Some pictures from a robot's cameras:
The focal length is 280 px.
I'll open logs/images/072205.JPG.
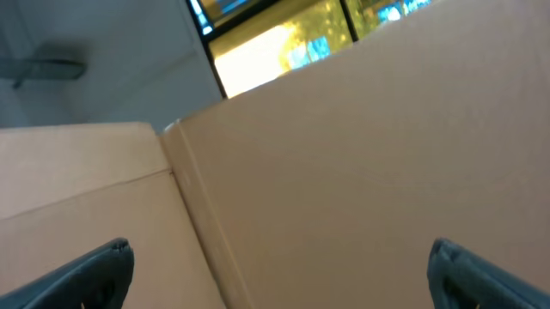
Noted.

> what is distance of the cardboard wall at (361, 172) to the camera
0.51 m
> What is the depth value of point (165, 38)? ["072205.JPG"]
2.45 m
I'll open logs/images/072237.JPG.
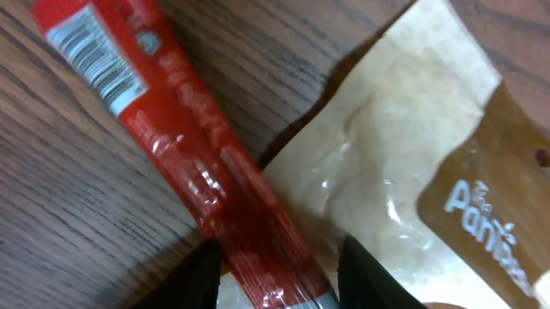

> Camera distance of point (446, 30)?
0.10 m
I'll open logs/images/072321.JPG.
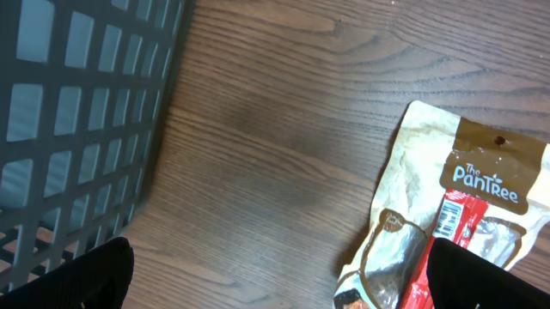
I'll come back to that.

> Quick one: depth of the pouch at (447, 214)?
0.23 m
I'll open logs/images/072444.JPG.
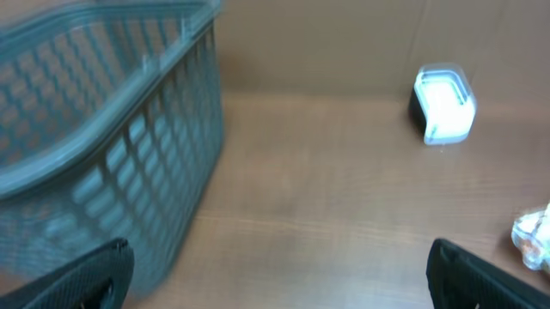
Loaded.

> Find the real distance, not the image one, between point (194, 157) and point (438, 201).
0.39 m
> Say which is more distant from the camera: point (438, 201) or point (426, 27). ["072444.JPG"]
point (426, 27)
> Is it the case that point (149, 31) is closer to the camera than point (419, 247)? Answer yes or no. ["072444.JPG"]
no
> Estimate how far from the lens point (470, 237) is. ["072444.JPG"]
0.39 m
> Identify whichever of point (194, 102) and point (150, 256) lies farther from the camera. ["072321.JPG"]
point (150, 256)
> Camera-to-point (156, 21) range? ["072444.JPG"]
0.48 m
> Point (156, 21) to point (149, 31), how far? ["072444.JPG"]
0.03 m
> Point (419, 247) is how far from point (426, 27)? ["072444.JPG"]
0.45 m
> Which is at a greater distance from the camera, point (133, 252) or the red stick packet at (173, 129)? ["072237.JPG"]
point (133, 252)
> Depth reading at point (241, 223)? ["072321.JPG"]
0.30 m
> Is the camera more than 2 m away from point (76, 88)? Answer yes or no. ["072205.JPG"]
yes
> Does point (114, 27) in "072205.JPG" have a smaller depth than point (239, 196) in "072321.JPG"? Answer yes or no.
no
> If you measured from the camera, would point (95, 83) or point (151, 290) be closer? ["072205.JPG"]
point (151, 290)
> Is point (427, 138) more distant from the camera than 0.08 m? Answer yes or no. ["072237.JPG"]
yes
